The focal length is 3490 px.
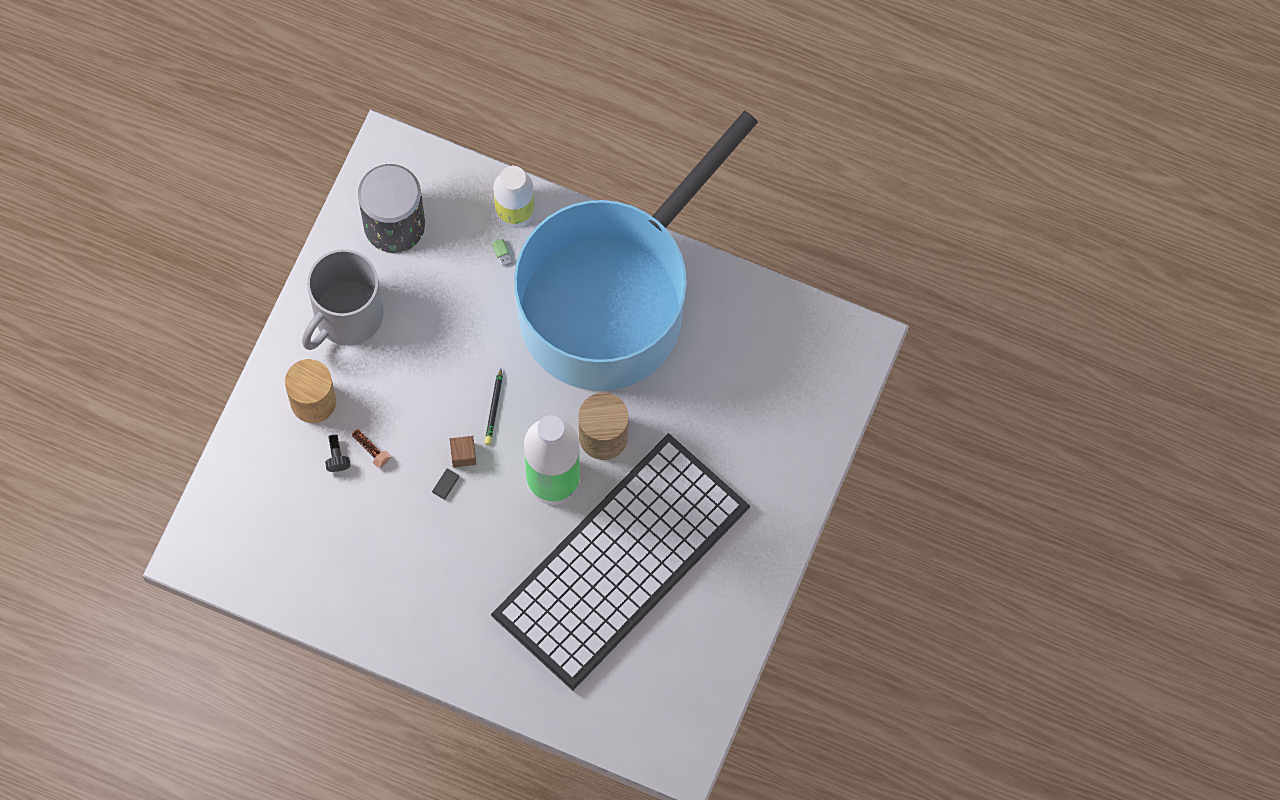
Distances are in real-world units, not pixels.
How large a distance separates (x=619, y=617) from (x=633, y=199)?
1.171 meters

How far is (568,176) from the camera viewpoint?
5.067 m

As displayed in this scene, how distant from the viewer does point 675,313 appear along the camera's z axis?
4148mm

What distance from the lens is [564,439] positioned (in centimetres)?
392.2

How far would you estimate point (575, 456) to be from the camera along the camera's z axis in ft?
12.961

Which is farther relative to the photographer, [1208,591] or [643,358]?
[1208,591]

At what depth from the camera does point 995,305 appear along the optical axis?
501.2 centimetres

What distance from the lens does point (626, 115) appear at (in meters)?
5.098

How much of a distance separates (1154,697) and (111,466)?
149.7 cm

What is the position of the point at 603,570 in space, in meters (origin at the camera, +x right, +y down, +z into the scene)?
(-0.042, 0.197, 4.036)

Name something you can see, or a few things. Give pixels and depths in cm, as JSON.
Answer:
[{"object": "plug", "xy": [502, 252], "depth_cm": 416.3}, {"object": "keyboard", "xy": [620, 561], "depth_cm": 403.9}]

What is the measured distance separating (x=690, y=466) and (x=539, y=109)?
1159mm

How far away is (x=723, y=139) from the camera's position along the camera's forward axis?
407.5 centimetres

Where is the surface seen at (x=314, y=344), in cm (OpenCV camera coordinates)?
(-38.2, -6.5, 409.6)

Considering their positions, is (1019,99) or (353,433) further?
(1019,99)

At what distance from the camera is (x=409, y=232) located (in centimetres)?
412.1

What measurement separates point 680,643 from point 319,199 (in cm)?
128.1
